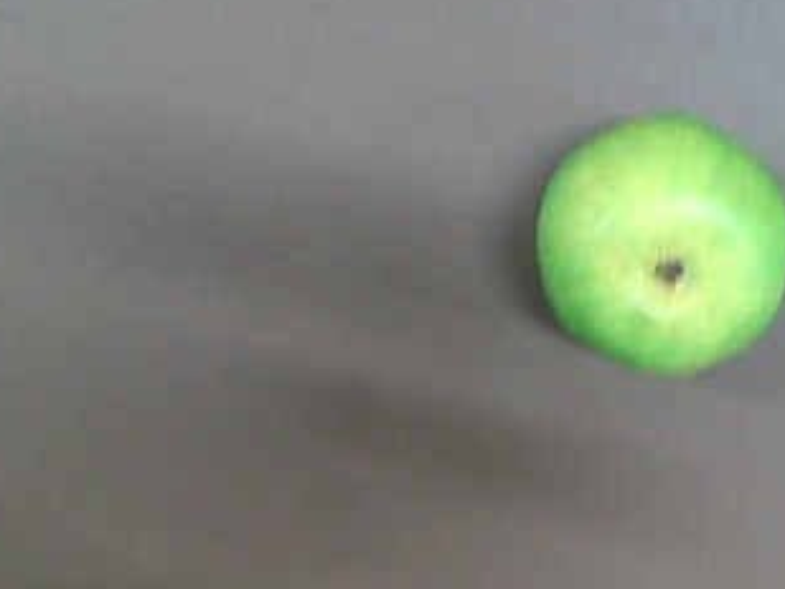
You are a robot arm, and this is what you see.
width (the apple @ (666, 239)): 75 mm
depth at the apple @ (666, 239): 268 mm
